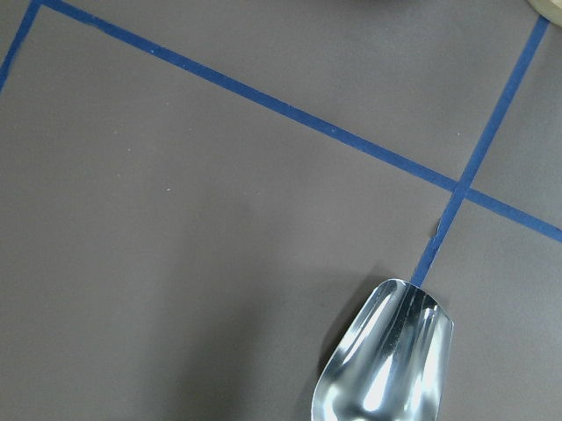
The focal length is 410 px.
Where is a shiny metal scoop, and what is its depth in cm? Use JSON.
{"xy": [383, 374], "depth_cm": 31.8}
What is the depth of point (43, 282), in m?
0.354
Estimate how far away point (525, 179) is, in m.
0.338
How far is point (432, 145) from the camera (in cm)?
34.1
